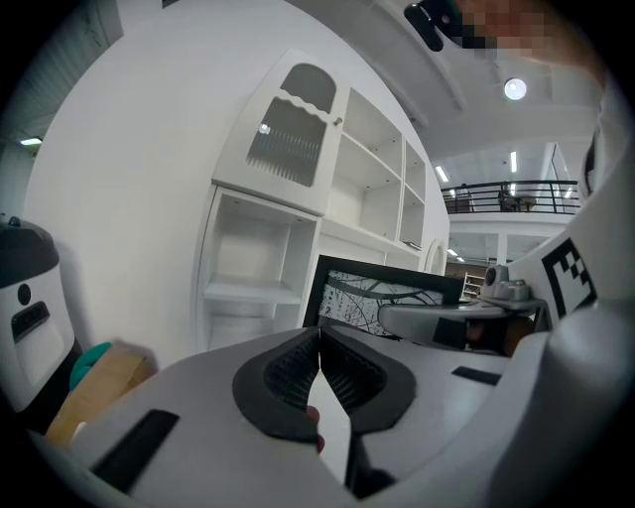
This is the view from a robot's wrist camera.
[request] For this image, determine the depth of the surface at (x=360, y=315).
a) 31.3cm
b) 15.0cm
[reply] b
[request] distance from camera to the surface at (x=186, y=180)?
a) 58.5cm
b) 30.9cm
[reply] b
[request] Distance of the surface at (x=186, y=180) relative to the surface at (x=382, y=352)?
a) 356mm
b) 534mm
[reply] b
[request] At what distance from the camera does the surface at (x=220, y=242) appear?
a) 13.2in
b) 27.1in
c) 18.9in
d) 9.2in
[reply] c
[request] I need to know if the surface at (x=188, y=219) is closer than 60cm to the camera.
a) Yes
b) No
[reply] a
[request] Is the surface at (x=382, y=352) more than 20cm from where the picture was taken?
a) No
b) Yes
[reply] a
